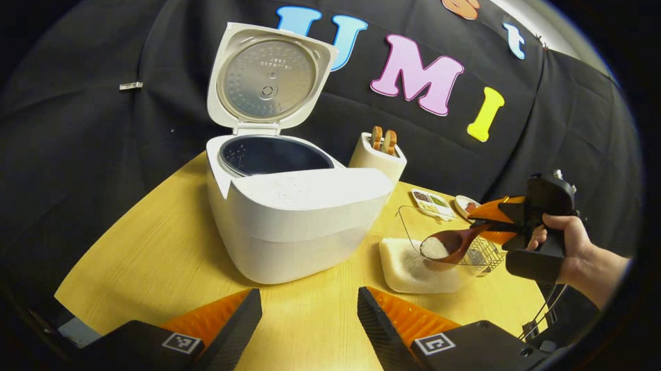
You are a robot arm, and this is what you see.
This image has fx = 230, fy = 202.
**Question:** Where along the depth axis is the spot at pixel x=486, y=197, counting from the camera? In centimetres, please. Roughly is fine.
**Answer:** 98 centimetres.

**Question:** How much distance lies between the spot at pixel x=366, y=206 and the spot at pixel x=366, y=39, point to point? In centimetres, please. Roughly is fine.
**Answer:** It comes to 72 centimetres.

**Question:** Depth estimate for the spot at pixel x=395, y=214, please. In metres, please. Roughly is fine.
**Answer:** Depth: 0.60 metres.

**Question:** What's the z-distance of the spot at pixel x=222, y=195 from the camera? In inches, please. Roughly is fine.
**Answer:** 10 inches.

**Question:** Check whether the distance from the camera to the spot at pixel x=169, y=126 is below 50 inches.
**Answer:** yes

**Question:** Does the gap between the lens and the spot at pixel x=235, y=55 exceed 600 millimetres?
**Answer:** no

